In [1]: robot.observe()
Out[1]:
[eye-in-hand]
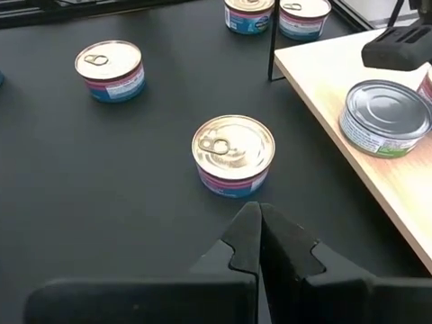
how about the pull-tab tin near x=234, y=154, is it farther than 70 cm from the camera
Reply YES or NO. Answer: NO
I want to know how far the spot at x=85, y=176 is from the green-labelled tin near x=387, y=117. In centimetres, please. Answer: 32.8 cm
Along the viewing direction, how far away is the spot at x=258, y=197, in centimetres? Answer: 31.4 cm
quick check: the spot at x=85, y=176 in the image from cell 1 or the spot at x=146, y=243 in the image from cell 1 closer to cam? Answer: the spot at x=146, y=243 in the image from cell 1
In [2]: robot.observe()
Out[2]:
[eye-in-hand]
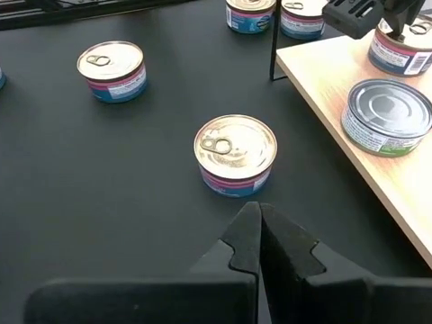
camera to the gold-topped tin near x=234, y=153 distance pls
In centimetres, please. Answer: 29.7 cm
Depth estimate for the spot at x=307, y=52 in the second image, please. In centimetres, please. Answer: 39.5 cm
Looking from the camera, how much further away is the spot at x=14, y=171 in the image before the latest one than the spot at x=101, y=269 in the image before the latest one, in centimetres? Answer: 7.0 cm
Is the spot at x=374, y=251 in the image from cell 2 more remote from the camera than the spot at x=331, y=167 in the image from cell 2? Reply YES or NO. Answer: NO
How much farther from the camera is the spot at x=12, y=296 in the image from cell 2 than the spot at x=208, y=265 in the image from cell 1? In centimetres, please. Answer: 20.2 cm
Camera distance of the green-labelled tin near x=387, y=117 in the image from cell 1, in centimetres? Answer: 27.8 cm
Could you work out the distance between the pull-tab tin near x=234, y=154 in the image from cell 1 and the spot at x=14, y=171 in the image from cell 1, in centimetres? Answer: 25.4 cm
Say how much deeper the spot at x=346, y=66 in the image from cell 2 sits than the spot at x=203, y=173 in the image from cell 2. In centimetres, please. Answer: 7.0 cm
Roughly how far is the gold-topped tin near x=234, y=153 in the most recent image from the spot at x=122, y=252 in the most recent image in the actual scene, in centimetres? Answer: 14.5 cm
